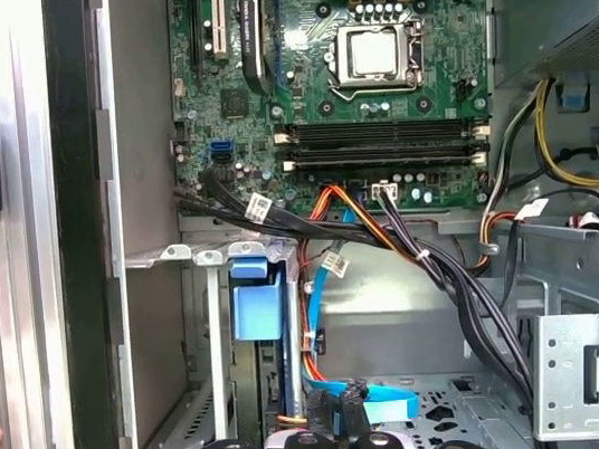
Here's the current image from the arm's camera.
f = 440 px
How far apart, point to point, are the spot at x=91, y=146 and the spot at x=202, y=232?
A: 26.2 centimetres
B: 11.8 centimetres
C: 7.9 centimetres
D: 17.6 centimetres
D: 17.6 centimetres
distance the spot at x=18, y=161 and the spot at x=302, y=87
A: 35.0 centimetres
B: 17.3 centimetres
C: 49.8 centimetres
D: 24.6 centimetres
D: 24.6 centimetres
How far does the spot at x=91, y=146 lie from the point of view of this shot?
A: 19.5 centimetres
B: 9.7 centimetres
A: 19.5 centimetres
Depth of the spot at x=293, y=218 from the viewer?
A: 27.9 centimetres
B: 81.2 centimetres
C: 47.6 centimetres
A: 27.9 centimetres
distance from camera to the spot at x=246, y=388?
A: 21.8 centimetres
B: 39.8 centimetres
A: 21.8 centimetres
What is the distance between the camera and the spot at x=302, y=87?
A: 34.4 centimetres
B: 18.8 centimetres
A: 34.4 centimetres
